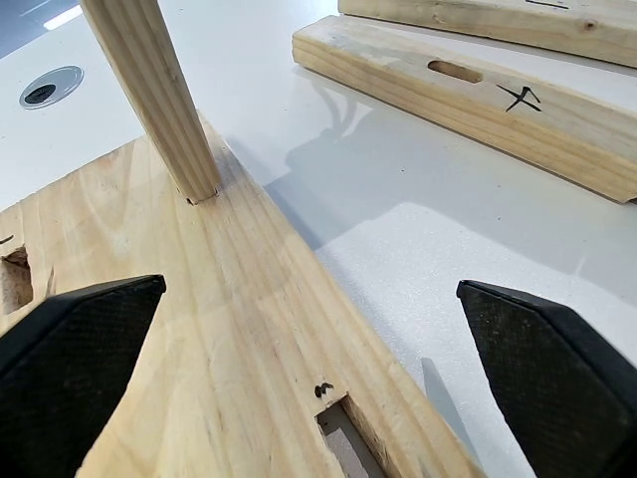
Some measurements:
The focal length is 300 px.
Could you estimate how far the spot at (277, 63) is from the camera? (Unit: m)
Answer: 0.236 m.
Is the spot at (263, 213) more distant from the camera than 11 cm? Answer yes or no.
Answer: Yes.
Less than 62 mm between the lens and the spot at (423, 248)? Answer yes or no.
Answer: No.
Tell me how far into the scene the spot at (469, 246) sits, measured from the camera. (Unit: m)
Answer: 0.143 m.
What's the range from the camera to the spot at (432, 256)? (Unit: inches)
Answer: 5.7 in.
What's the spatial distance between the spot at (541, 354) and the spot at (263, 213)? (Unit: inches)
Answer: 4.4 in.
